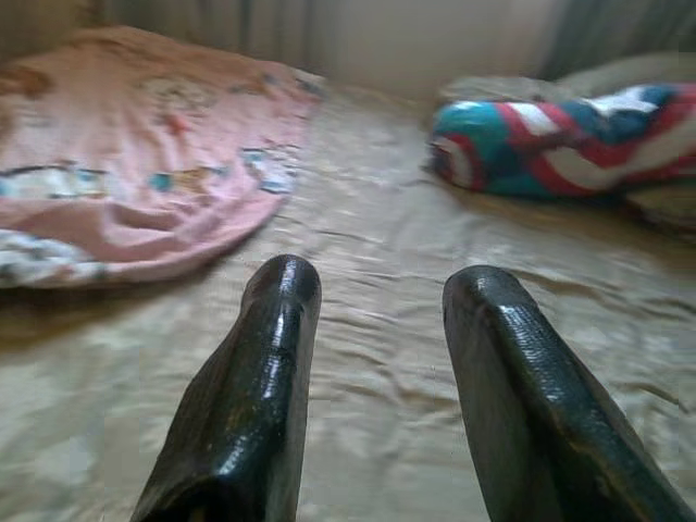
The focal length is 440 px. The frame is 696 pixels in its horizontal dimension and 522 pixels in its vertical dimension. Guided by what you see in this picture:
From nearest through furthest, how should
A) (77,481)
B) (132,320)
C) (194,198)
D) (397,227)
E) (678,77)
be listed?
(77,481) < (132,320) < (194,198) < (397,227) < (678,77)

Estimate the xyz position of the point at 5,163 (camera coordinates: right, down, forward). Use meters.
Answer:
(-0.521, -0.146, 0.658)

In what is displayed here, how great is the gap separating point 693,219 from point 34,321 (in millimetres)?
1192

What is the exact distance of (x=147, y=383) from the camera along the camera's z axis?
1.516 ft

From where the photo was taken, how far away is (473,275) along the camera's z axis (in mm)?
91

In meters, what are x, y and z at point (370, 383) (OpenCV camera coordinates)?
(0.024, 0.149, 0.528)

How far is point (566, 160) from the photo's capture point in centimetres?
91.8

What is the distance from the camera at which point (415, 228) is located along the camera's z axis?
2.697ft

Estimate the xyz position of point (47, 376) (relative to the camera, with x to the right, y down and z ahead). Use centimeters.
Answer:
(-30.8, 11.9, 44.1)

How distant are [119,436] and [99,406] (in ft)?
0.13

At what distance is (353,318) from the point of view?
2.000ft

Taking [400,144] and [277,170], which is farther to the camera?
[400,144]

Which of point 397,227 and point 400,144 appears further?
point 400,144

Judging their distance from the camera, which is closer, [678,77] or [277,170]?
[277,170]

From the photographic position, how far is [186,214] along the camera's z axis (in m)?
0.66

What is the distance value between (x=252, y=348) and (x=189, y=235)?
60.4 centimetres

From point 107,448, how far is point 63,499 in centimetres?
4.9

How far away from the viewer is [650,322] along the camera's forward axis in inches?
29.22

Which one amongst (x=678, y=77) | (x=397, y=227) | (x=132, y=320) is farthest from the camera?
(x=678, y=77)

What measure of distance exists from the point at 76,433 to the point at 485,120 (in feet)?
2.86

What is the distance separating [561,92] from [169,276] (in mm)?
1040

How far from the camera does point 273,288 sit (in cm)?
8.5

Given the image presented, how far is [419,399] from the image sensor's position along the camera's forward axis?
1.714ft
